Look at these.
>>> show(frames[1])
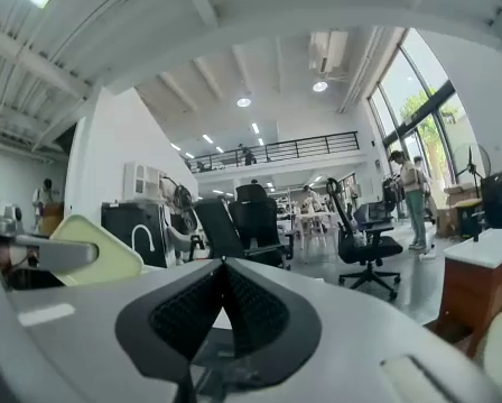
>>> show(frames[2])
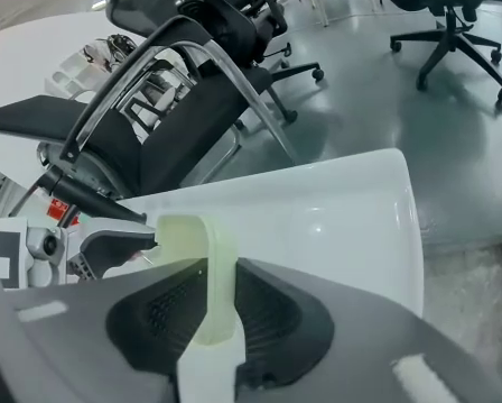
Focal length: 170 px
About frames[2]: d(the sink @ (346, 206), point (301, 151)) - 0.66m
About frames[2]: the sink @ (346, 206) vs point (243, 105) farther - Point (243, 105)
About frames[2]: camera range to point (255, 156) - 0.86m
